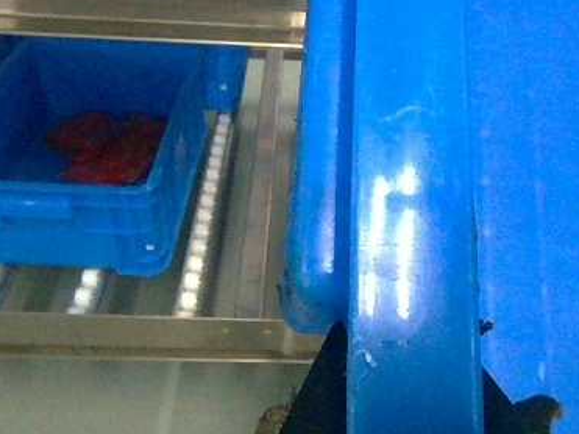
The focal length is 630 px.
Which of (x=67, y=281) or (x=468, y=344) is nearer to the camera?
(x=468, y=344)

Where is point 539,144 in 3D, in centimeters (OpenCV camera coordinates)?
(10.2, -3.0, 25.1)

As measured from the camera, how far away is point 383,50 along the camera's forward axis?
3.27 inches

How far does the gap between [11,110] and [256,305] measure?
21.68 inches

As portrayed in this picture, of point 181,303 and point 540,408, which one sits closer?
point 540,408

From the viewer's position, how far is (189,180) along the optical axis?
1081 millimetres

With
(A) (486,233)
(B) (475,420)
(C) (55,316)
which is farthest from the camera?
(C) (55,316)

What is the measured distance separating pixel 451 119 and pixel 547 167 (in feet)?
0.615

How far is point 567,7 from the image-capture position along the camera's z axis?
269 millimetres

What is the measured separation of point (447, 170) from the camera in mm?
78

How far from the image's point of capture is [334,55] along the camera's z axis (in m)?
0.088

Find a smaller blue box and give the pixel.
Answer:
(58, 180)

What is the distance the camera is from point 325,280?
0.083 m

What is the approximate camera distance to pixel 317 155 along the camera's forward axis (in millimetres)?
87

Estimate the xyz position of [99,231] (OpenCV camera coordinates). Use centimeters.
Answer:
(-26.5, 2.0, 90.8)

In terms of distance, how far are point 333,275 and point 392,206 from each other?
0.012m

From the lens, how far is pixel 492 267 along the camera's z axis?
23.4cm

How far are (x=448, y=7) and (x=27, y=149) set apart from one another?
1.171 meters
